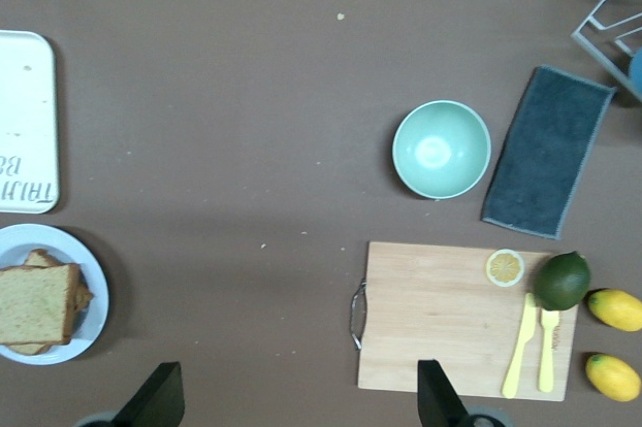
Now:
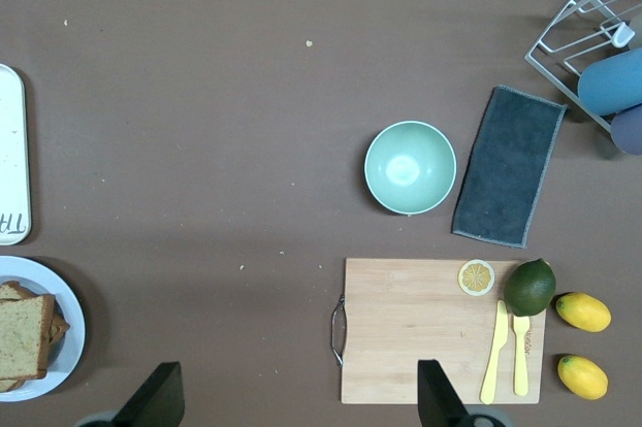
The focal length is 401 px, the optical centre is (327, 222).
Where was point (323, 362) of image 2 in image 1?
[341, 345]
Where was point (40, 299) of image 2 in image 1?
[66, 268]
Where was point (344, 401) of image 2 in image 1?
[361, 386]
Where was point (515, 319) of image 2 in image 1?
[544, 313]
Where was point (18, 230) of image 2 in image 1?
[46, 199]
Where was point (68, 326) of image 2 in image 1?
[92, 296]
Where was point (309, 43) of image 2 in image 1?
[340, 16]
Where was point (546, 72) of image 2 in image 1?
[594, 52]
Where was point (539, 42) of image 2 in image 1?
[589, 19]
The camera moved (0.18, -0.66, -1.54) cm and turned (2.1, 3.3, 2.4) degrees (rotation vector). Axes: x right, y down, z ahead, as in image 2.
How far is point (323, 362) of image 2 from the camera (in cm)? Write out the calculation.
Same point in image 1: (341, 345)
Lens distortion: small
With the camera's turn undone = (341, 345) rotated by (-2.1, -3.3, -2.4) degrees = (323, 361)
Parallax in y = 361 - 362 = -1 px, too small to triangulate
Depth by eye ~ 64.1 cm
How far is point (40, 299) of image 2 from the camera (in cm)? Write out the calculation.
Same point in image 1: (66, 268)
Lens distortion: small
With the camera's turn undone = (66, 268) rotated by (-2.1, -3.3, -2.4) degrees = (33, 297)
Parallax in x = 33 - 40 = -7 px, too small to triangulate
Depth by eye ~ 56.4 cm
